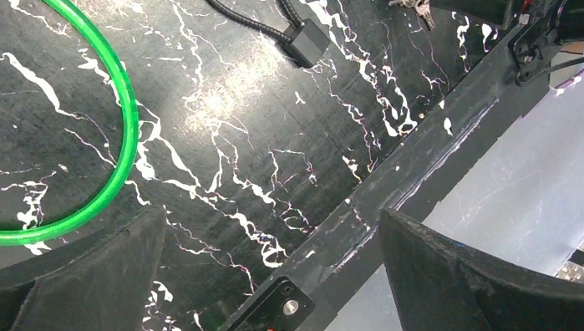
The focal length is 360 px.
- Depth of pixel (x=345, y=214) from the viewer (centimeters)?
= 43.1
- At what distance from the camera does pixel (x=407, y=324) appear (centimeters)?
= 12.0
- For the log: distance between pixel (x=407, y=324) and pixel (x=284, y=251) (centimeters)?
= 29.2
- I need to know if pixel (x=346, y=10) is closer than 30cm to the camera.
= no
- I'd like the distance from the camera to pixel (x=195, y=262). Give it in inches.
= 14.1
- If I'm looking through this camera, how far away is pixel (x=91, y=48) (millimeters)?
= 269
